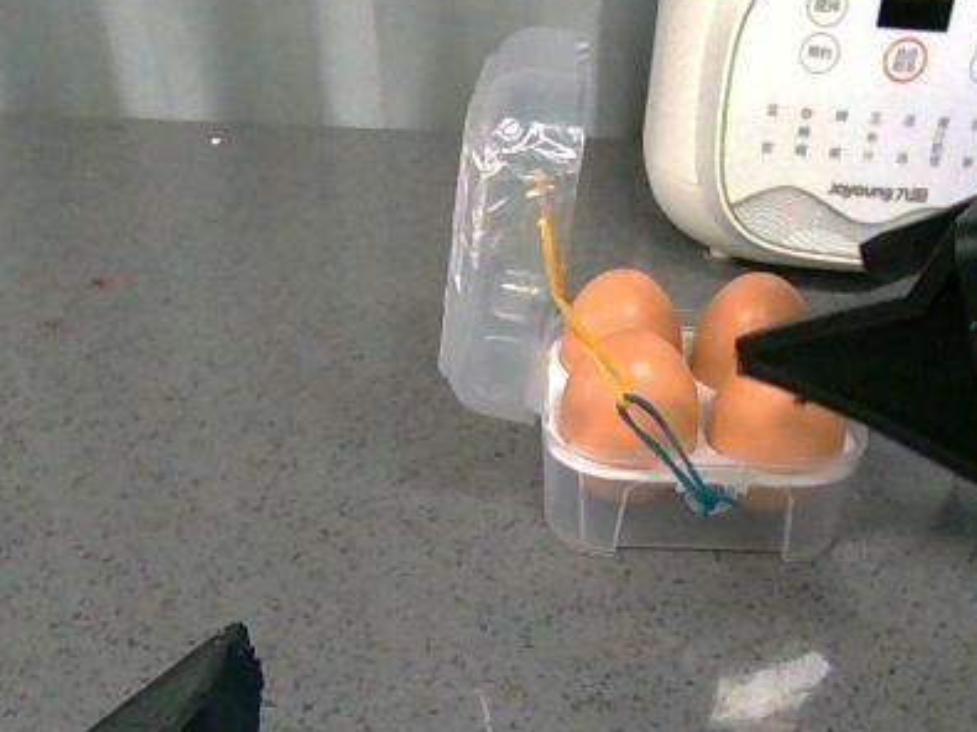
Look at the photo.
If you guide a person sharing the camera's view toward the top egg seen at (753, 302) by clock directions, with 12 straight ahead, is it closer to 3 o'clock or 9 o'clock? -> 3 o'clock
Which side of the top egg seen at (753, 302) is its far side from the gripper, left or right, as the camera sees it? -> right
